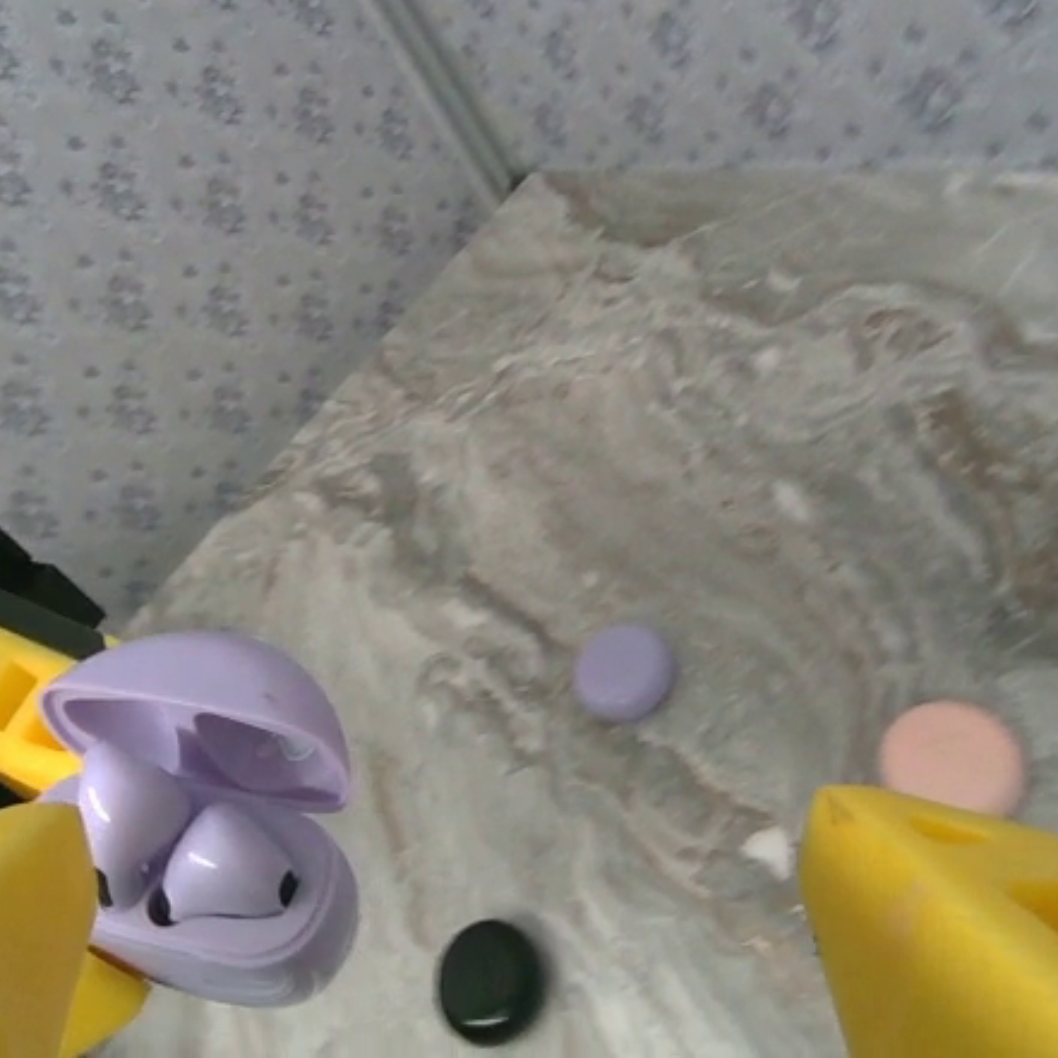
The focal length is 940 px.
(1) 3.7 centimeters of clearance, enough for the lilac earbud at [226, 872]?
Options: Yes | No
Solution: Yes
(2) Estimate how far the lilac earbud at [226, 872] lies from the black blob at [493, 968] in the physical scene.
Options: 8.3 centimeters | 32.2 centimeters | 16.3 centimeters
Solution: 32.2 centimeters
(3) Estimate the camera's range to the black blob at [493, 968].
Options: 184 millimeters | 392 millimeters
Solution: 392 millimeters
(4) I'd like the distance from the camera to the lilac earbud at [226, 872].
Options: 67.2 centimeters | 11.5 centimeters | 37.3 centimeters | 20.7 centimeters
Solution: 11.5 centimeters
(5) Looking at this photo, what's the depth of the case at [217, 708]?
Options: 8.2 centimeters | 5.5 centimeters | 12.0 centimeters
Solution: 12.0 centimeters
